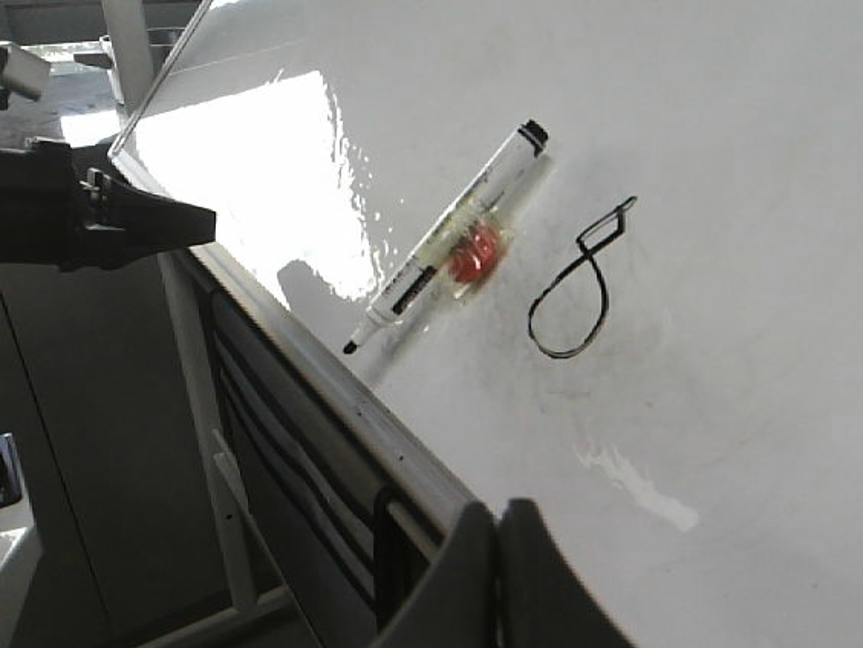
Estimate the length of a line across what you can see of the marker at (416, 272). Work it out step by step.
Real size ~ 15.1 cm
Opposite edges: (348, 353), (541, 126)
Size in the image = sqrt((541 - 348)**2 + (353 - 126)**2) = 298 px
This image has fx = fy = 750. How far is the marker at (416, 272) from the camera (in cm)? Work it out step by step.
Distance from the camera = focal length * real size / size in the image = 750 * 15.1 / 298 = 38.0 cm
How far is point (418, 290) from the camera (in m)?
0.36
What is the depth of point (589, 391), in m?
0.29
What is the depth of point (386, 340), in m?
0.39
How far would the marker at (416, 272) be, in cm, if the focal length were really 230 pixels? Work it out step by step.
Distance from the camera = focal length * real size / size in the image = 230 * 15.1 / 298 = 11.7 cm
